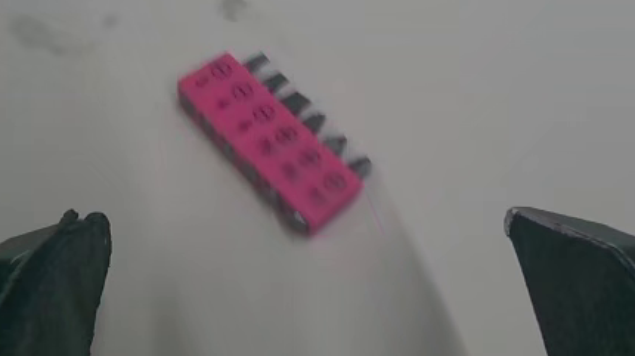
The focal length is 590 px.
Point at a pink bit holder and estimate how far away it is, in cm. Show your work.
Pixel: (270, 144)
Endpoints: (194, 71), (340, 211)
Apparent size = sqrt((340 - 194)^2 + (211 - 71)^2) = 202 px
Actual size ≈ 5.1 cm
Depth = focal length * actual size / apparent size = 590 * 5.1 / 202 = 14.9 cm
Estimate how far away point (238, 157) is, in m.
0.139
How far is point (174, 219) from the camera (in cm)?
13.5
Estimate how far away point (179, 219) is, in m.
0.135
